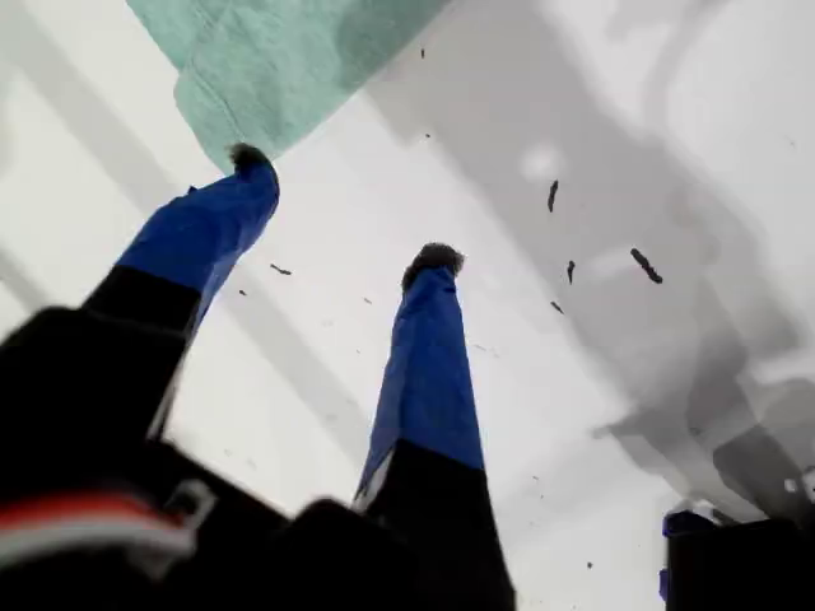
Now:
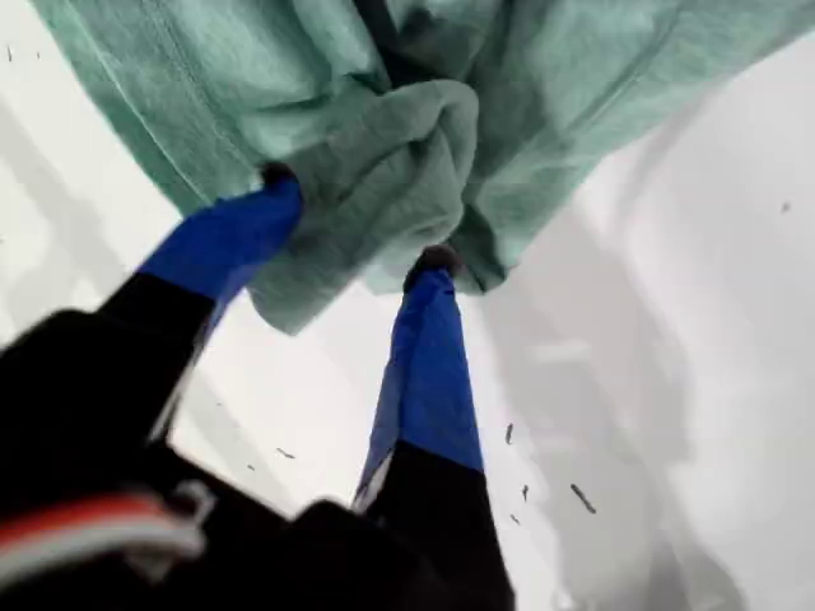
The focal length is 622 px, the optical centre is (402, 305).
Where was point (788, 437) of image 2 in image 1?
out of view
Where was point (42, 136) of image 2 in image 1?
out of view
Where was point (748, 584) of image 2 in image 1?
out of view
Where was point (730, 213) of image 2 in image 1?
out of view
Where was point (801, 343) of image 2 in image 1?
out of view
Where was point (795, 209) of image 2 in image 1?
out of view
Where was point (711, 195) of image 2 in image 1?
out of view
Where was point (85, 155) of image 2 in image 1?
out of view
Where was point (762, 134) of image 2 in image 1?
out of view
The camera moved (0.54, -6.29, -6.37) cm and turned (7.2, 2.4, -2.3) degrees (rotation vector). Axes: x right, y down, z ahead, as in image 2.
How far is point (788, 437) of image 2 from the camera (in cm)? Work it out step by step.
In image 1: out of view, so can't triangulate
Depth by eye ~ 21.6 cm
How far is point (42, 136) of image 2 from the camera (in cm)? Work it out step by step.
In image 1: out of view, so can't triangulate
Depth by eye ~ 32.8 cm
